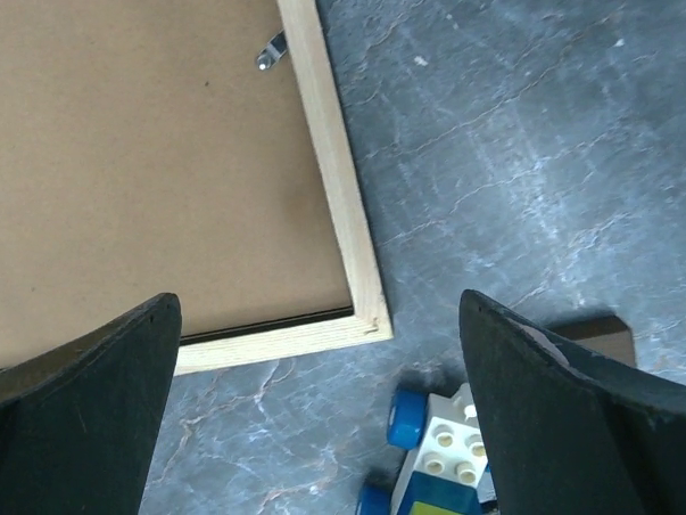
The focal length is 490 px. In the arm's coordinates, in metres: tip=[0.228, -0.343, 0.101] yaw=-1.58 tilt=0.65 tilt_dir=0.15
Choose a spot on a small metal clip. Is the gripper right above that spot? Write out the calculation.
Small metal clip: pixel (267, 58)
Spot straight below the gripper: (338, 247)
Error right in the picture ≈ -0.031 m
Error up in the picture ≈ 0.080 m
Picture right, in the arm's axes = (cos(yaw), sin(yaw)) = (cos(-1.58), sin(-1.58)) = (-0.009, -1.000)
Picture up, in the arm's axes = (-sin(yaw), cos(yaw)) = (1.000, -0.009)
Move = error right × picture right + error up × picture up = -0.031 × (-0.009, -1.000) + 0.080 × (1.000, -0.009) = (0.080, 0.030) m
New position = tip + move = (0.228, -0.343) + (0.080, 0.030) = (0.308, -0.313) m
Distance to move = √(0.080² + 0.030²) = 0.085 m
Lined up (within 0.02 m)? 0.085 ≥ 0.02, so no
